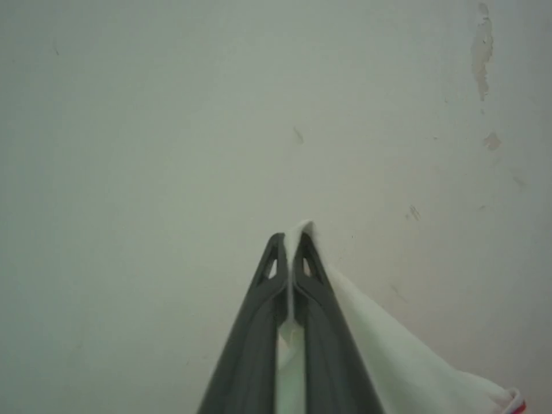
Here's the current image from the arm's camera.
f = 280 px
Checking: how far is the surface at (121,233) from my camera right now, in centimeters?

23.4 centimeters

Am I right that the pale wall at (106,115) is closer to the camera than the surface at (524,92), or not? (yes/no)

yes

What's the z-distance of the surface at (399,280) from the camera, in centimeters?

23.9 centimeters

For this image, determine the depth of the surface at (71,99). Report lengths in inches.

9.3 inches

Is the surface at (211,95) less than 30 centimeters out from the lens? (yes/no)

yes

